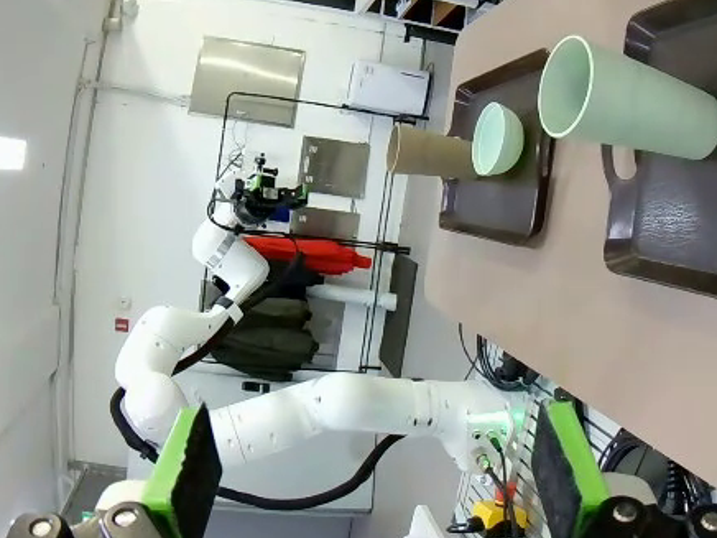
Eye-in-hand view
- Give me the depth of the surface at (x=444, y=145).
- 0.99 metres.
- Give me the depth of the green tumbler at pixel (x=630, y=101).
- 0.43 metres.
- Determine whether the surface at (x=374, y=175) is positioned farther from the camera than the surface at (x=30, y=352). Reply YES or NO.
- YES.
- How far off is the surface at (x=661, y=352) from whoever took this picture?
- 0.53 metres.
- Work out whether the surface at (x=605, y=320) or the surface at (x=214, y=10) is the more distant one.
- The surface at (x=214, y=10).
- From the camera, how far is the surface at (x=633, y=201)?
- 0.59 metres.
